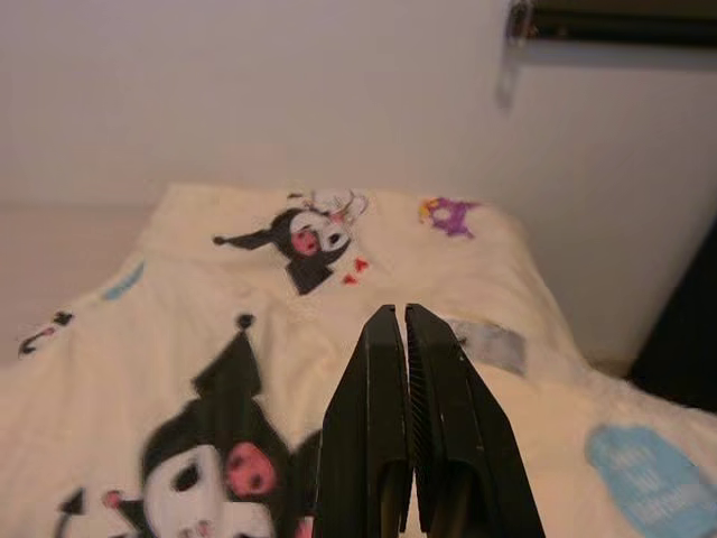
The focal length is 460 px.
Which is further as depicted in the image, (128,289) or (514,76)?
(514,76)

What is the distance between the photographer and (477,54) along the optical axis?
2.454ft

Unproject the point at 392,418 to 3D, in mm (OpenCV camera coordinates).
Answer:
(6, 24, 72)

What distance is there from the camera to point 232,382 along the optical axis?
1.308ft

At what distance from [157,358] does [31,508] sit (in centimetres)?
13.4

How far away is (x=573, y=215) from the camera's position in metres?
0.899

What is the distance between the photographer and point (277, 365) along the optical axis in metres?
0.427

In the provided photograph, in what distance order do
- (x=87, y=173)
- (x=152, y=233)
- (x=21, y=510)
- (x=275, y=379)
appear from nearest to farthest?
(x=21, y=510) < (x=275, y=379) < (x=152, y=233) < (x=87, y=173)

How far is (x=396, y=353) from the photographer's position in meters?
0.084

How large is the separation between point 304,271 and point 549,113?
0.520 metres

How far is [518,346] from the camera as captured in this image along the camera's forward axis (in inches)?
19.01

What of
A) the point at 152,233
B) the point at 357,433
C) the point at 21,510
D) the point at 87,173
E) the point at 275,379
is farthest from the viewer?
the point at 87,173

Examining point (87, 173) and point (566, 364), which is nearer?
point (566, 364)

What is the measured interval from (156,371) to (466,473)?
390mm

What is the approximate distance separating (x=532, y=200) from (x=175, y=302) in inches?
27.36

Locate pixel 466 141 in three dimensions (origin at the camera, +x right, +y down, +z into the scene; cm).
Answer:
(19.8, -22.2, 82.0)

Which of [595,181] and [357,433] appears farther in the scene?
[595,181]

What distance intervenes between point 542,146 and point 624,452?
0.610m

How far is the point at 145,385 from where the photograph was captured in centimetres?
39.1

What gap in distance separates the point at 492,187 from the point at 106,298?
0.678 m

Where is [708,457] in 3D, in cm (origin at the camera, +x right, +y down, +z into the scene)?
(27.4, 15.0, 35.3)

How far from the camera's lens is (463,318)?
52.9 cm

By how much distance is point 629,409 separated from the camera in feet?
1.294
